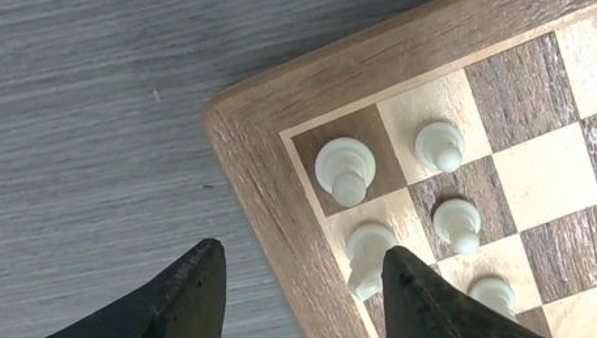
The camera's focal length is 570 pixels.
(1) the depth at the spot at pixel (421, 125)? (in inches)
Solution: 7.3 in.
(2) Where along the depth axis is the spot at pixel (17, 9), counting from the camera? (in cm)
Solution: Roughly 20.8 cm from the viewpoint.
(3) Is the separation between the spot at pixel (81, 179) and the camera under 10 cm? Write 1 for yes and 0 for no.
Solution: 0
